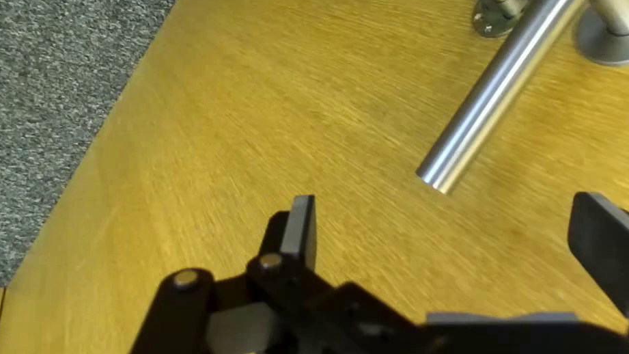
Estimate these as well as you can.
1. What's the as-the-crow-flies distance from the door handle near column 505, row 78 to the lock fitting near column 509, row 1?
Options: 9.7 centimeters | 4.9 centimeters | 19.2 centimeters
9.7 centimeters
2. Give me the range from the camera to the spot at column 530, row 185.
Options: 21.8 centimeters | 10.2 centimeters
21.8 centimeters
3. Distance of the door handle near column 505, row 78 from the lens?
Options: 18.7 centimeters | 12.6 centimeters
18.7 centimeters
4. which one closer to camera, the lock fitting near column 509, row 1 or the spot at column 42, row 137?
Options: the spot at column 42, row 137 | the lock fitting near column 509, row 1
the lock fitting near column 509, row 1
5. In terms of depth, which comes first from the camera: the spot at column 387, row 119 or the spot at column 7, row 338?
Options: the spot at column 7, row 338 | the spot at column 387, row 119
the spot at column 387, row 119
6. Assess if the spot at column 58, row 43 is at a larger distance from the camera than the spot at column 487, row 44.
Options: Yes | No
Yes
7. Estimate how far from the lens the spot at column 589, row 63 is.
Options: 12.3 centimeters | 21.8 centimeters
21.8 centimeters
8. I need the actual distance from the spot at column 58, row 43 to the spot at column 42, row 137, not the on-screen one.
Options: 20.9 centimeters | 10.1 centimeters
20.9 centimeters
